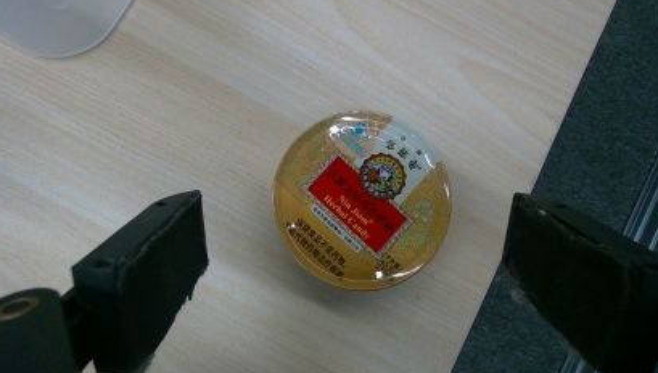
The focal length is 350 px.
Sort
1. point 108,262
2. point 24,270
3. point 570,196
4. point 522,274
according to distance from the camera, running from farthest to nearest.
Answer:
point 570,196 > point 24,270 > point 522,274 > point 108,262

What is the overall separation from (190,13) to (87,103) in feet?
0.202

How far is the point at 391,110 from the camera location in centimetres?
16.4

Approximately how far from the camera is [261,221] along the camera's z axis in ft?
0.504

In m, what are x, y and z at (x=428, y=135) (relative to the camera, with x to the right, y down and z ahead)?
(0.047, -0.024, 0.165)

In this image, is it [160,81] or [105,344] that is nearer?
[105,344]

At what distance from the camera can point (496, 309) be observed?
2.589 ft

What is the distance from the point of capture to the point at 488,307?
2.584 feet

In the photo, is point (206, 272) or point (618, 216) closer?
point (206, 272)

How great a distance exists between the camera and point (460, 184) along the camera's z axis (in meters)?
0.164

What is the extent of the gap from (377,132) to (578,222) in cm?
7.7

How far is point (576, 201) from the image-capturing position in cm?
82.3

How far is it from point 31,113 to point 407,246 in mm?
170

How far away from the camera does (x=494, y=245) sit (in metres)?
0.162

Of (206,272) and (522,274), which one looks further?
(206,272)

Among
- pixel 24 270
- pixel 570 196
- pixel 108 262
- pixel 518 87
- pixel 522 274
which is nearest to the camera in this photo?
pixel 108 262

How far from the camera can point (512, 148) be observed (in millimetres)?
168

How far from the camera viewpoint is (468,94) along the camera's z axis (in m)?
0.169

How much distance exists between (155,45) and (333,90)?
8.4cm

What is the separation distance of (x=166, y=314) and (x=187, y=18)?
140mm

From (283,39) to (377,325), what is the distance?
137 millimetres

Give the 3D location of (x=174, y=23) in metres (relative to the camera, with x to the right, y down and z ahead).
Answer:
(-0.071, -0.075, 0.160)

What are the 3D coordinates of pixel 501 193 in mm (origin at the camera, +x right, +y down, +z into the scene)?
(81, 3, 165)
